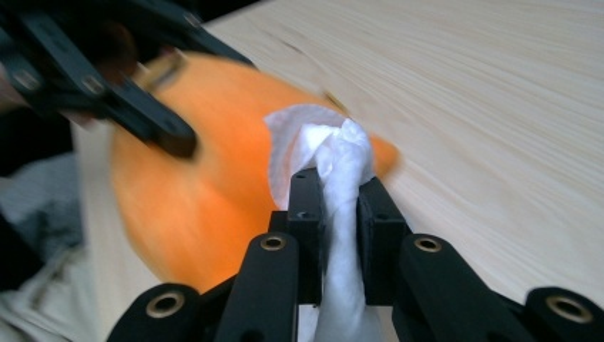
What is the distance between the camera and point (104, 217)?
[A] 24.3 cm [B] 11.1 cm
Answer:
A
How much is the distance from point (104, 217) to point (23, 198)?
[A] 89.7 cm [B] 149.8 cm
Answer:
B
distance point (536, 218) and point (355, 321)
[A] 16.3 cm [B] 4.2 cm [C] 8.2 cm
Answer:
A
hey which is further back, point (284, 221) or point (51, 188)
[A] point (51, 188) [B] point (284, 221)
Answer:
A
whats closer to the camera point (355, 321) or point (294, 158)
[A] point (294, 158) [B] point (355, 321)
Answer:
B
